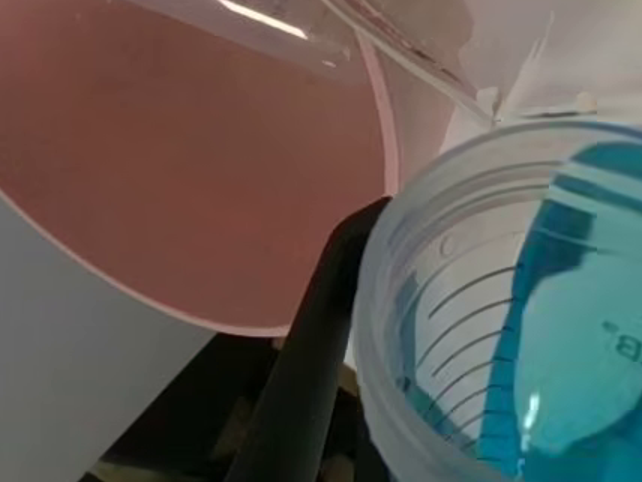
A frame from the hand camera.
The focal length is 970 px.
The distance from the camera to the pink bowl seen at (125,128) comes out to 10 inches.
The depth of the spot at (138,101) is 11 inches.
The Euclidean distance from the spot at (5,262) to the pink bowl seen at (125,128) measures 10 inches.
The spot at (414,454) lies at a distance from the spot at (51,141) of about 8 inches.
The camera is separated from the spot at (414,454) by 3 inches.
Looking at the spot at (5,262) and the spot at (302,239), the camera sits closer to the spot at (302,239).
From where the picture was taken, the spot at (137,170) is about 10 inches away.
The estimated depth of the spot at (197,244) from the camera is 10 inches.
